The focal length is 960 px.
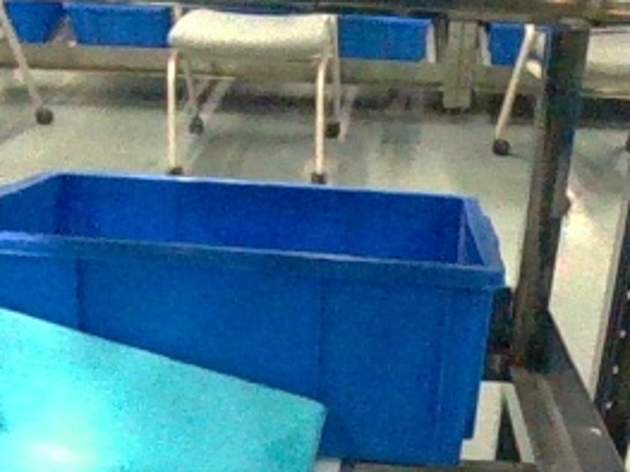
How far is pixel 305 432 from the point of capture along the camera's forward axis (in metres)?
0.728

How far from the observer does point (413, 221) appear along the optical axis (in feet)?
3.610

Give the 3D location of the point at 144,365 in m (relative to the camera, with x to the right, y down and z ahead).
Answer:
(-0.134, 0.103, 0.761)

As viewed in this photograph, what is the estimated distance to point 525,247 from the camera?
1042 millimetres

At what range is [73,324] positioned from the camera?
0.790m

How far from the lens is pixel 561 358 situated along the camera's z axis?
0.930m

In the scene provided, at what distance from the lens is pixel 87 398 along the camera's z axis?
77.2 centimetres

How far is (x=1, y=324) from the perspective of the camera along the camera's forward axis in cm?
77.2

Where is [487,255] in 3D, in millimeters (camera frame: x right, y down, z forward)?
(146, 17, 808)

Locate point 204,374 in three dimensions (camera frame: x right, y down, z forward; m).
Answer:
(-0.086, 0.110, 0.755)

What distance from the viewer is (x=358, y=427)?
79.0 centimetres

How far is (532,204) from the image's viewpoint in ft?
3.397
